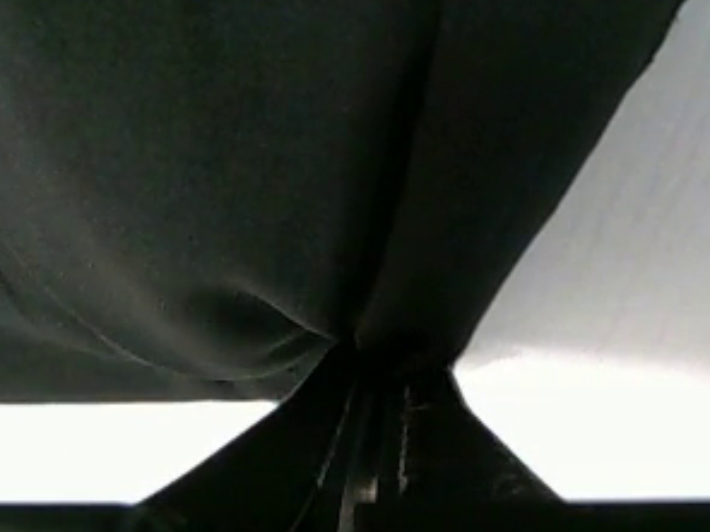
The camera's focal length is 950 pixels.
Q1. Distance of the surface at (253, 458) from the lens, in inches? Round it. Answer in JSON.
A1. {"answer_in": 4}

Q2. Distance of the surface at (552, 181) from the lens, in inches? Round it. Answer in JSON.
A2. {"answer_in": 5}

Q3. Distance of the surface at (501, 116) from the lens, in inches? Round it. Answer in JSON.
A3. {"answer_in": 4}

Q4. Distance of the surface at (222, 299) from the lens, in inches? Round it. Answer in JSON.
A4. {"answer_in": 6}

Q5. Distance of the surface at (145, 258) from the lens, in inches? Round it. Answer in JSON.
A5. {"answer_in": 5}

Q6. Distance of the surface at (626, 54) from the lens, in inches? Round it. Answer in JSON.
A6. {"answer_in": 4}

